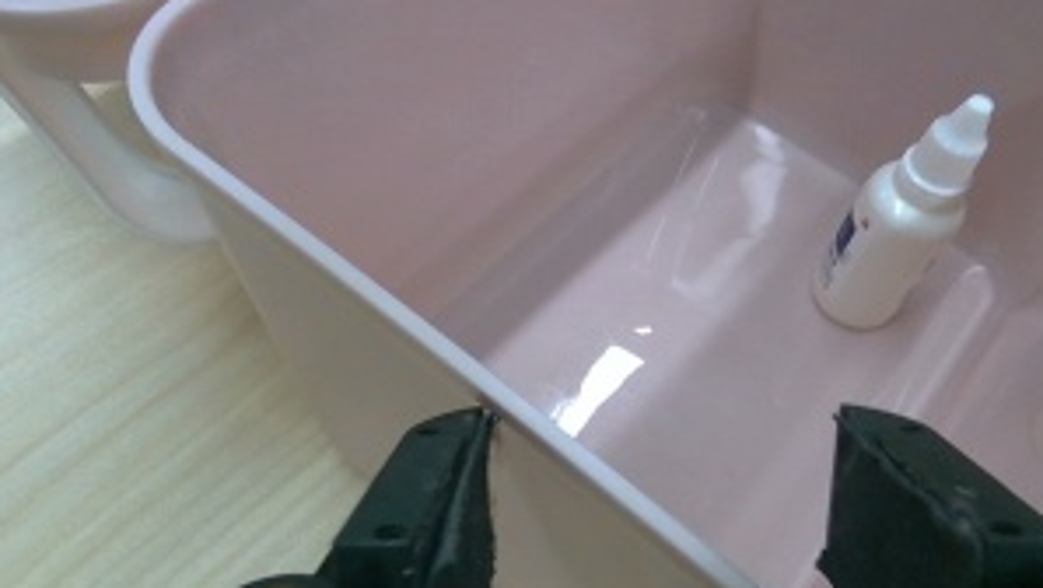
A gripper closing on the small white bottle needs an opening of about 1 in.
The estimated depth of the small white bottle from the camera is 9 in.
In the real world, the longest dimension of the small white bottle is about 3 in.
